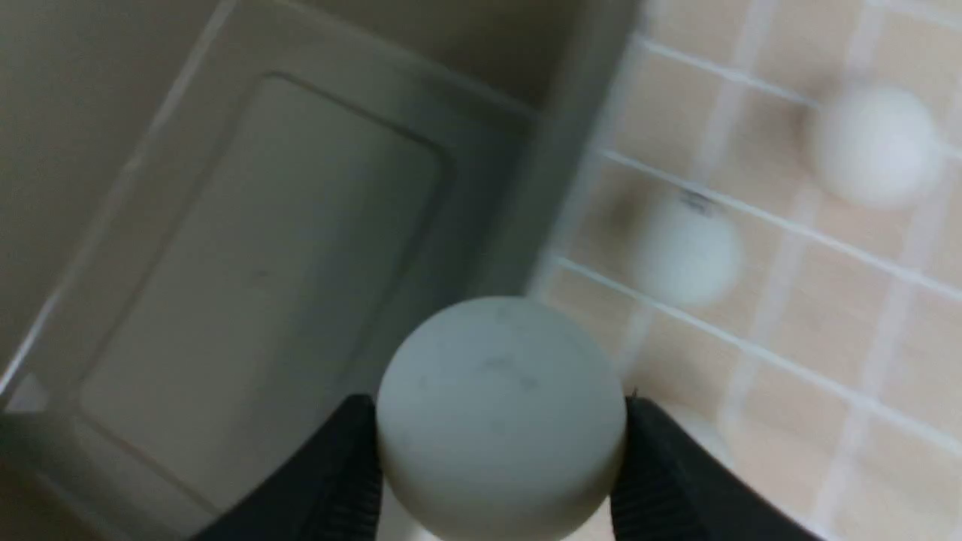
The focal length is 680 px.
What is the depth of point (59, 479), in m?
0.269
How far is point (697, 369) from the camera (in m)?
0.252
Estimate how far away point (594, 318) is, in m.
0.262
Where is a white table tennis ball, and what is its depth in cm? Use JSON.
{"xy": [502, 399], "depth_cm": 9.8}
